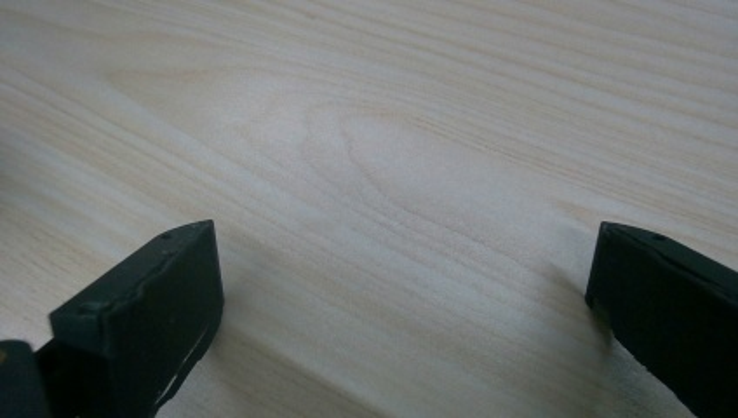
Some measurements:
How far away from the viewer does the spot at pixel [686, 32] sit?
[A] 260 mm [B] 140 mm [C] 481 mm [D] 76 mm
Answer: [B]
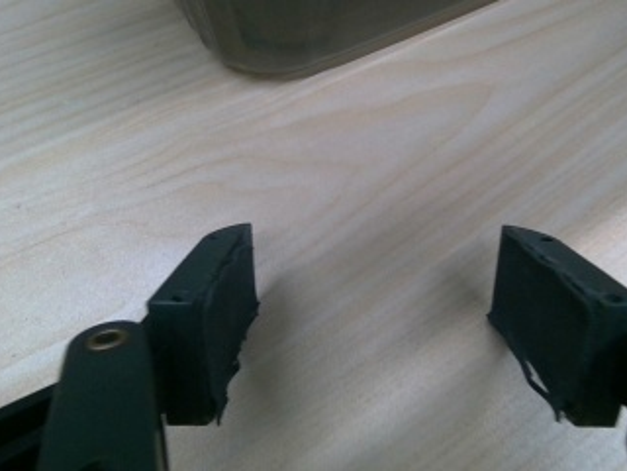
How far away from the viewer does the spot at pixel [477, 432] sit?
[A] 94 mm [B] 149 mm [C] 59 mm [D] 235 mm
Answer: [A]
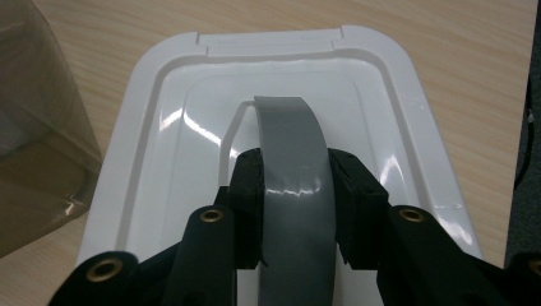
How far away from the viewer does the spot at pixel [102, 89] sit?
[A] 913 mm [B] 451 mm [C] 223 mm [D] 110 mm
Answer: [C]
